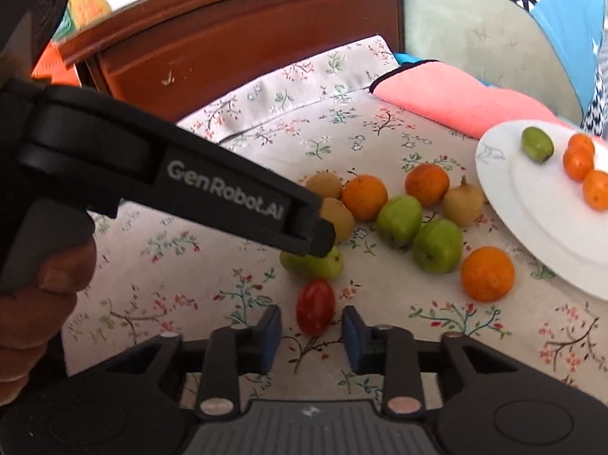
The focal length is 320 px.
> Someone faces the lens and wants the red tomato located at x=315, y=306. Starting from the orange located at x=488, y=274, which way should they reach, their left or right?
Right
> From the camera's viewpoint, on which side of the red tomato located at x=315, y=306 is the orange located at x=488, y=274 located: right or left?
Right
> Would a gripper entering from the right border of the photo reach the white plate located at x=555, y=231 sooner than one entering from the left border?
Yes
